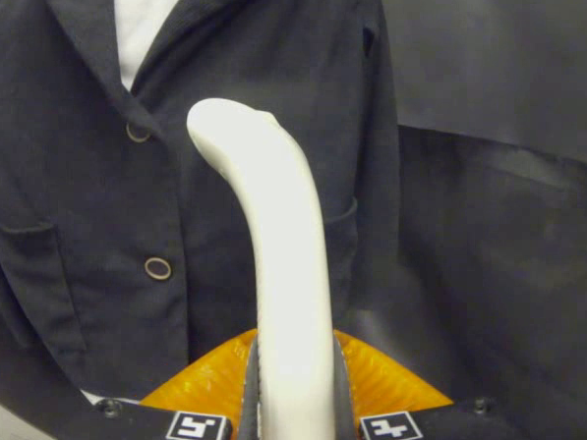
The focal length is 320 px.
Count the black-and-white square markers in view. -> There are two black-and-white square markers.
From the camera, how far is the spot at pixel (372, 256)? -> The estimated depth of the spot at pixel (372, 256) from the camera is 297 millimetres.
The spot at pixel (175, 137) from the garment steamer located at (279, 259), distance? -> The distance of the spot at pixel (175, 137) from the garment steamer located at (279, 259) is about 134 millimetres.
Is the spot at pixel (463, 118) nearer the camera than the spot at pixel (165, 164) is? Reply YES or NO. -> NO
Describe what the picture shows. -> A gripper with orange pads and black-and-white markers holds a long, curved white object in front of a dark jacket with a white garment at its neckline.
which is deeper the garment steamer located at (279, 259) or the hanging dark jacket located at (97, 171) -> Checking the garment steamer located at (279, 259) against the hanging dark jacket located at (97, 171), the farther from the camera turns out to be the hanging dark jacket.
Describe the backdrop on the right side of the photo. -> It is a plain, dark grey to black surface with a slanting edge across it.
